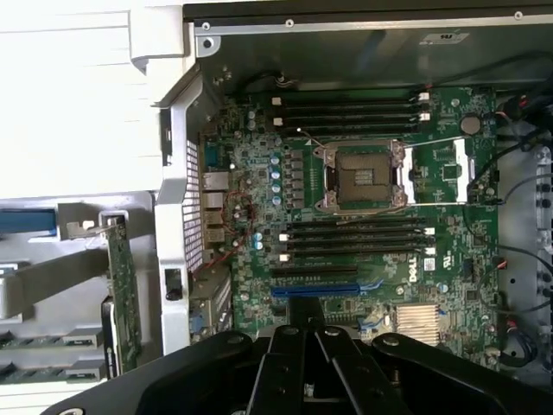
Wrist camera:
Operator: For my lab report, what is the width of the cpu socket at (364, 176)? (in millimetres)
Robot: 85 mm
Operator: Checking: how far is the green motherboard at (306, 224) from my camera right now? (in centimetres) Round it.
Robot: 36 cm
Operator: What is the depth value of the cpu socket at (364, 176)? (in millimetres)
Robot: 354 mm
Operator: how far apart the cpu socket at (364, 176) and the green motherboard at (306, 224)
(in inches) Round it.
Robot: 3 in
